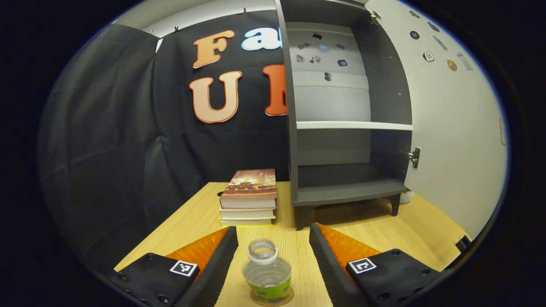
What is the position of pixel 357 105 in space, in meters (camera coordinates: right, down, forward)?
(0.373, -0.245, 0.598)

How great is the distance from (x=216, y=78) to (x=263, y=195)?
73.6 cm

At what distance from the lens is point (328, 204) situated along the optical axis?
1.748ft

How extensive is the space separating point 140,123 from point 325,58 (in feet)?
3.384

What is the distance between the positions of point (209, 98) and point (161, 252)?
83.1 centimetres

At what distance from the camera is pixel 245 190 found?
0.492 metres

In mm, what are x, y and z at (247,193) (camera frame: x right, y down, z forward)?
(-78, 140, 468)

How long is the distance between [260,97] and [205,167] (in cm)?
57.1

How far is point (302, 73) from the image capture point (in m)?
0.582

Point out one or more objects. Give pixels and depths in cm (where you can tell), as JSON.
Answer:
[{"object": "wooden table", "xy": [193, 219], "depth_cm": 46.4}, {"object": "dark cabinet", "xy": [345, 106], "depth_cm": 60.7}, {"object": "bottle", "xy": [267, 272]}, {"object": "round coaster", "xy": [287, 299]}]

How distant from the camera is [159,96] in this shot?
0.721m

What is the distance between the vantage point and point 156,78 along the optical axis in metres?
0.681

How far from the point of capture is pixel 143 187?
2.098 ft

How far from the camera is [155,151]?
29.31 inches

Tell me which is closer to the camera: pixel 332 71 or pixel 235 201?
pixel 235 201

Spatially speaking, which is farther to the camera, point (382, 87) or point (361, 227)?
point (382, 87)

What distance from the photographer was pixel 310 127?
0.336m

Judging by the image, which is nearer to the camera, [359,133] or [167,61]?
[359,133]
